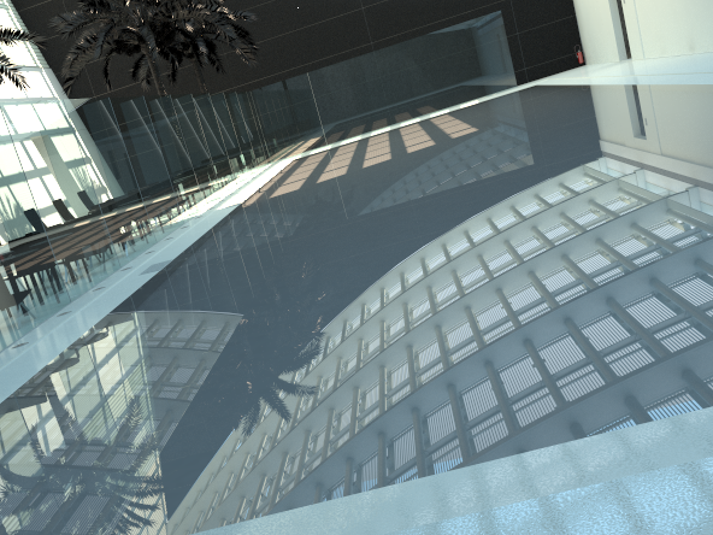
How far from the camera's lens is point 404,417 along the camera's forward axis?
16.6ft

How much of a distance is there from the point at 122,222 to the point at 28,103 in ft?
10.9

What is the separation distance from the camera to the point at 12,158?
13.4 meters

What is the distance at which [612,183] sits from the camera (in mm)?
10595

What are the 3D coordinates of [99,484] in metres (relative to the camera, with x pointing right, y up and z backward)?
(-1.35, -1.13, -5.36)

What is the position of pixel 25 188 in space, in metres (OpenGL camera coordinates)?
(-4.23, 1.00, -13.57)

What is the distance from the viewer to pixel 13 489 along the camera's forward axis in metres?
5.73

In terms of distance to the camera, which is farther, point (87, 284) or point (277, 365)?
point (87, 284)

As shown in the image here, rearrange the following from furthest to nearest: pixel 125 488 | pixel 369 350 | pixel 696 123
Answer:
pixel 696 123
pixel 369 350
pixel 125 488

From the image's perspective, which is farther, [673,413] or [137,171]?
[137,171]

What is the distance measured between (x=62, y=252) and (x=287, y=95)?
86.9 ft

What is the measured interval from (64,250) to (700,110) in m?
8.62

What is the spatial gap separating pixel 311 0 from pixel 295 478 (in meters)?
37.7

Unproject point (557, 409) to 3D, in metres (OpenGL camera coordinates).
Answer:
(0.87, -0.61, -4.59)

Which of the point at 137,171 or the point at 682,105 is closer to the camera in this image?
the point at 682,105

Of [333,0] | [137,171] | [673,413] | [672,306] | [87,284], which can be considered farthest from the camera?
[333,0]

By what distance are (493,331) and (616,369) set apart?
1.38 m

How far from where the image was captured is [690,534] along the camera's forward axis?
3.04 metres

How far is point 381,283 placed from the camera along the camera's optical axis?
8.86 metres

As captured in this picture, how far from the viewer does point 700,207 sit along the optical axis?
814 cm

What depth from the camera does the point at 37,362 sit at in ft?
32.9

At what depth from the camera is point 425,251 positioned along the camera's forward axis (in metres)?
9.86

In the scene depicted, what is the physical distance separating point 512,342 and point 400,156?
17930mm
